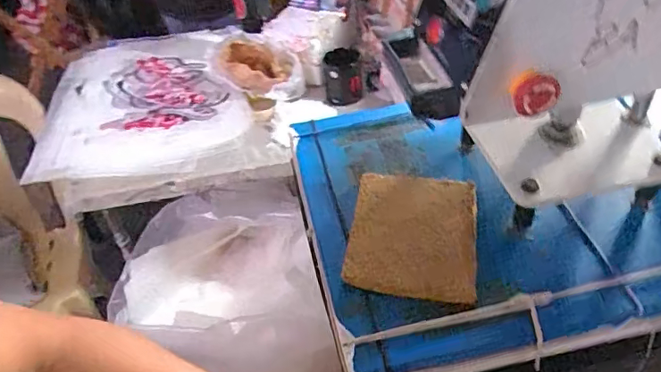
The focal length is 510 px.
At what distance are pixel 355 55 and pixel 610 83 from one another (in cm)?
69.7

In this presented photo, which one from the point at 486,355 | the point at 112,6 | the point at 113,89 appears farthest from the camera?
the point at 112,6

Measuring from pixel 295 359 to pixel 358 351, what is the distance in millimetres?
596

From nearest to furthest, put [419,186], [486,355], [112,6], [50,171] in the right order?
[486,355] < [419,186] < [50,171] < [112,6]

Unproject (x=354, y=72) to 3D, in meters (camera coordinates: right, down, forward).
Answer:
(0.053, -0.251, 1.133)

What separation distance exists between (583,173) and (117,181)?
80.9 cm

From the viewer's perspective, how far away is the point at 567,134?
1.890ft

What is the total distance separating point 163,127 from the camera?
3.574ft

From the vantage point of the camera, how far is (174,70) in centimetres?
126.6

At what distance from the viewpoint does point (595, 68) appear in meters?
0.440

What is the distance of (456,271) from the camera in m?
0.530

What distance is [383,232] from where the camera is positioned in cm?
57.3

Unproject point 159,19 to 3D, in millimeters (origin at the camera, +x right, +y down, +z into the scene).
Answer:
(-690, -672, 2059)

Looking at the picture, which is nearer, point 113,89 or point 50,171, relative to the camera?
point 50,171

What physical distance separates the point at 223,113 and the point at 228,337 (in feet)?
1.547

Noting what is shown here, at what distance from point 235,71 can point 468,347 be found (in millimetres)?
833

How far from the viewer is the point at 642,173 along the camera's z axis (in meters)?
0.537

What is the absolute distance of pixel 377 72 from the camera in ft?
3.851

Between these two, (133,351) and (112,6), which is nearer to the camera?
(133,351)

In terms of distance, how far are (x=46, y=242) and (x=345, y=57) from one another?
2.963 feet

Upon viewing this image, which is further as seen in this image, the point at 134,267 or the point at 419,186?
the point at 134,267

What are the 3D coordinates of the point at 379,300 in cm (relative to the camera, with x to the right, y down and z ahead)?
(5.0, 11.6, 52.1)

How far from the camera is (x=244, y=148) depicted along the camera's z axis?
1029 mm
